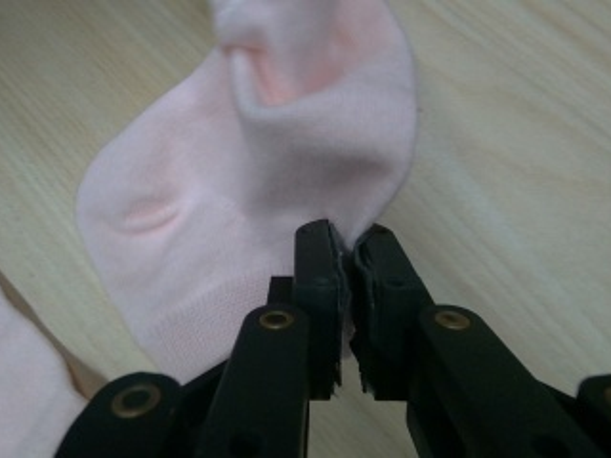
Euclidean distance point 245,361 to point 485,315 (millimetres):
84
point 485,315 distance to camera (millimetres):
118
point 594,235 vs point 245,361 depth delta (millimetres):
60
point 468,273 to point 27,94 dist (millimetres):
153
